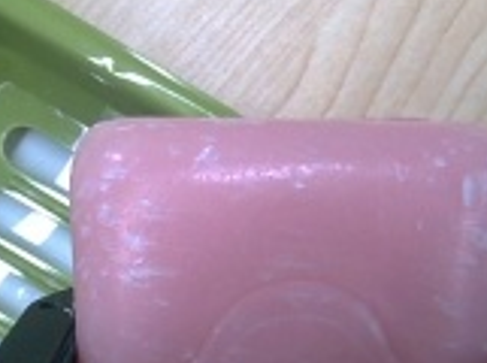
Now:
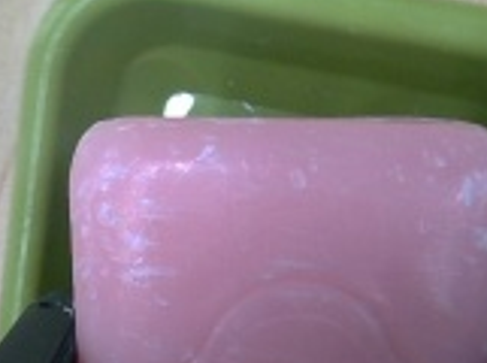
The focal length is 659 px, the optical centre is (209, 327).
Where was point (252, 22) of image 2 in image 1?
[60, 54]
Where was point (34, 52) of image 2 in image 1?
out of view
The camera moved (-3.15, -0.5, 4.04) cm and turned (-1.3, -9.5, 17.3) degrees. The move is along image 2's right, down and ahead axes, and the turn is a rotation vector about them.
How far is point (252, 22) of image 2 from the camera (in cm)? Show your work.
In image 1: (60, 54)
Lens distortion: small
Corrected for the turn = (60, 54) rotated by (1.3, 9.5, -17.3) degrees = (95, 85)
Shift in x = 95 - 252 = -157 px
Pixels from centre = 95 - 209 = -114 px
Depth = (focal length × move right - pixels from centre × move ahead) / shift = (659 × (-3.15) - (-114) × 4.04) / (-157) = (-2075.85 - (-460.56)) / (-157) = -1615.29 / (-157) = 10.3 cm
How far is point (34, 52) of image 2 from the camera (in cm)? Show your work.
In image 1: out of view, so can't triangulate
Depth ≈ 10.2 cm
